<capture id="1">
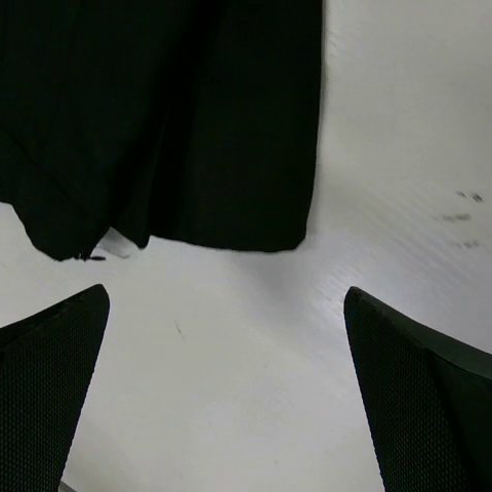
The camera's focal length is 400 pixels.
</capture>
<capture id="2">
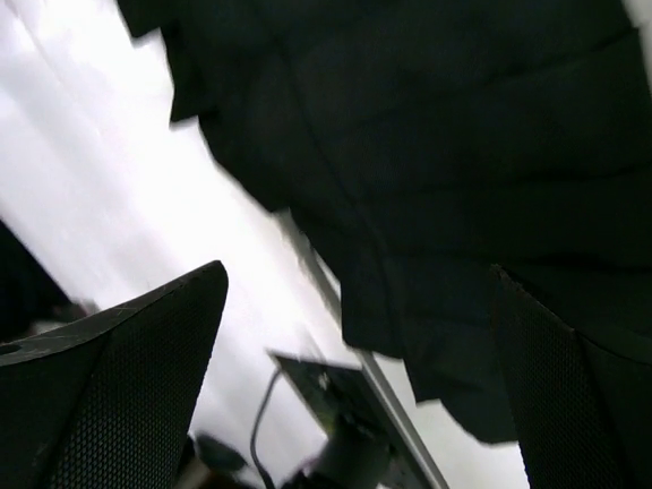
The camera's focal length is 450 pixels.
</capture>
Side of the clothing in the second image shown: right.
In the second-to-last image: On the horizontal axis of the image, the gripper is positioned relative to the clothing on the right.
